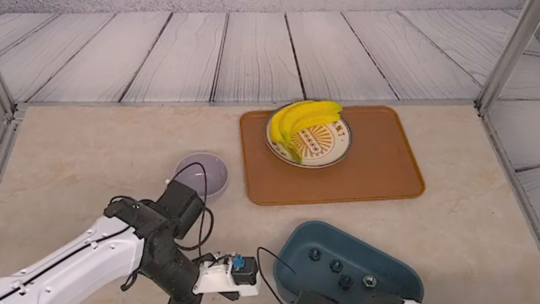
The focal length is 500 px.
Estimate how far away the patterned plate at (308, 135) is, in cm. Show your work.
Real size ≈ 20.5 cm
Edge pixels: (264, 135), (353, 135)
Apparent size = 353 - 264 = 89 px
Distance from the camera = focal length * real size / apparent size = 500 * 20.5 / 89 = 115.2 cm
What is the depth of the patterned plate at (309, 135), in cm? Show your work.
Real size ≈ 15.9 cm
Edge pixels: (309, 100), (309, 170)
Apparent size = 170 - 100 = 70 px
Distance from the camera = focal length * real size / apparent size = 500 * 15.9 / 70 = 113.6 cm
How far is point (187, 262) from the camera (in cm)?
71.4
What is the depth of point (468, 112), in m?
1.230
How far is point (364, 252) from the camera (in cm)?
91.8
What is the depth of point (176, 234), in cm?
71.6
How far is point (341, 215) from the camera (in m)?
1.039
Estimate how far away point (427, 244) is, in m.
0.993
